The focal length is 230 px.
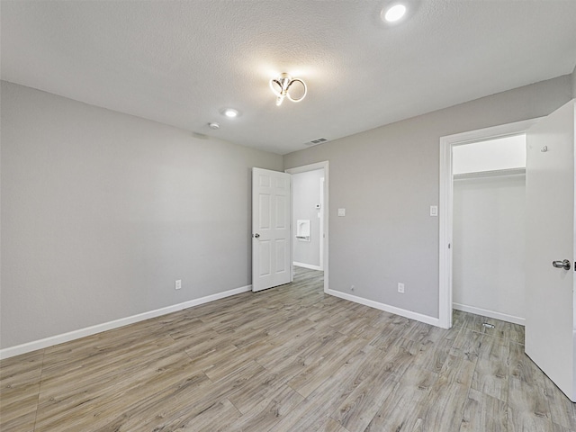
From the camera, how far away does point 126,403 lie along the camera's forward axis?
1624 millimetres

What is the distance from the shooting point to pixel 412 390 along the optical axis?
175 centimetres

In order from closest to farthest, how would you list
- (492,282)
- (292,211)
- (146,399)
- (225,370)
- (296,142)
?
(146,399) < (225,370) < (492,282) < (296,142) < (292,211)

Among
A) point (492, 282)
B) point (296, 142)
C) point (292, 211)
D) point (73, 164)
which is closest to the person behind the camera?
point (73, 164)

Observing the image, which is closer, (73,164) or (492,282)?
(73,164)

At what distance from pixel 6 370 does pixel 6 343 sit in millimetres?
300

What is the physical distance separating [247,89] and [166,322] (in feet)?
9.38

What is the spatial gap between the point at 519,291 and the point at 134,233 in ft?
15.4

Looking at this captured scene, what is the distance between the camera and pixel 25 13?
1439 mm

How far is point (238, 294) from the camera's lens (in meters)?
3.89

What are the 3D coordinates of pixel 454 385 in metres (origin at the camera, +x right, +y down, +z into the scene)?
(1.28, 1.31, 1.79)

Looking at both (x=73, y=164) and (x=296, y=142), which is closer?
(x=73, y=164)

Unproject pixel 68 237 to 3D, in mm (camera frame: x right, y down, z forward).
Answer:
(-2312, 223, 2451)

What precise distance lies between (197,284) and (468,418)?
126 inches

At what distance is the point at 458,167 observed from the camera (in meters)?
3.14

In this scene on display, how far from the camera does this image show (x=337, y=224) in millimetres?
3814

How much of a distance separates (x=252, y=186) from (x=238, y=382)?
113 inches

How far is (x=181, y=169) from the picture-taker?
330cm

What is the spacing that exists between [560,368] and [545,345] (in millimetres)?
204

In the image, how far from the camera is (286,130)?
337 cm

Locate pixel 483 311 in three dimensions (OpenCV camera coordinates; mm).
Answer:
(2514, 1231, 2984)

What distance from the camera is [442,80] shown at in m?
2.15
